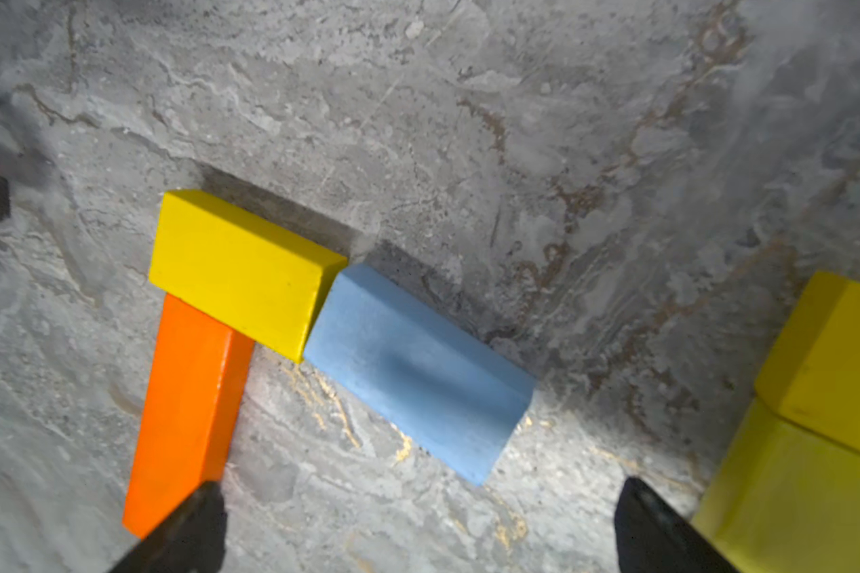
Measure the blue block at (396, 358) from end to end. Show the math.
Actual size: about 5.9 cm
Edges: (322, 308), (510, 435)
Apparent size = sqrt((510 - 322)^2 + (435 - 308)^2) = 227 px
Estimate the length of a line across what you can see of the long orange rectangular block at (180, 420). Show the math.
Actual size: about 3.1 cm
Edges: (143, 413), (233, 431)
Apparent size = sqrt((233 - 143)^2 + (431 - 413)^2) = 92 px
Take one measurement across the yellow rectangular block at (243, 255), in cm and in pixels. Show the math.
Actual size: about 3.2 cm
Edges: (214, 317), (261, 218)
Apparent size = sqrt((261 - 214)^2 + (317 - 218)^2) = 110 px
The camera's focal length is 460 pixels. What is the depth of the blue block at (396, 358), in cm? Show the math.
Depth = focal length * actual size / apparent size = 460 * 5.9 / 227 = 12.0 cm
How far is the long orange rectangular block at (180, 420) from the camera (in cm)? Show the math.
Depth = focal length * actual size / apparent size = 460 * 3.1 / 92 = 15.5 cm
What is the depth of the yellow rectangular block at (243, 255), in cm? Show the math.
Depth = focal length * actual size / apparent size = 460 * 3.2 / 110 = 13.4 cm
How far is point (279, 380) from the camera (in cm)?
15.6
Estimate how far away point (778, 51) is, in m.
0.103
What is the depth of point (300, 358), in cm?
13.5
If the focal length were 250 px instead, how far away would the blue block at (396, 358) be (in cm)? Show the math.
Depth = focal length * actual size / apparent size = 250 * 5.9 / 227 = 6.5 cm
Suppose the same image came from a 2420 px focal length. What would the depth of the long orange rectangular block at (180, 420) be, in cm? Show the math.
Depth = focal length * actual size / apparent size = 2420 * 3.1 / 92 = 81.5 cm
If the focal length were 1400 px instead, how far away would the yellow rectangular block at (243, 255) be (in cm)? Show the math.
Depth = focal length * actual size / apparent size = 1400 * 3.2 / 110 = 40.7 cm
